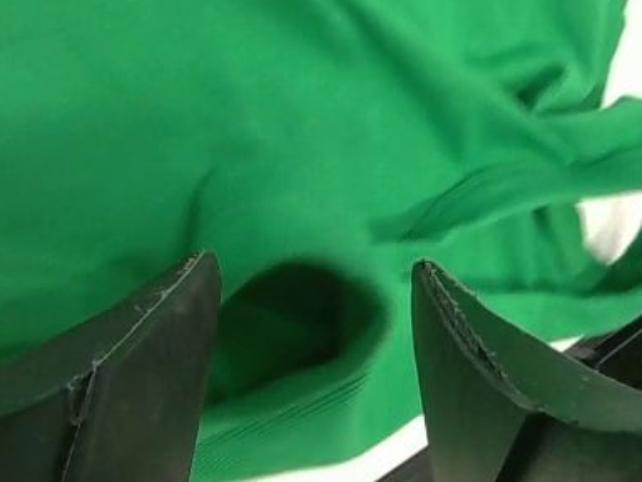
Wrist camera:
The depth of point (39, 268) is 164 mm.
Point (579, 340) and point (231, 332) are 213 mm apart.
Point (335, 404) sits 174 mm from the camera.
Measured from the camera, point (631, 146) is 270 mm away.
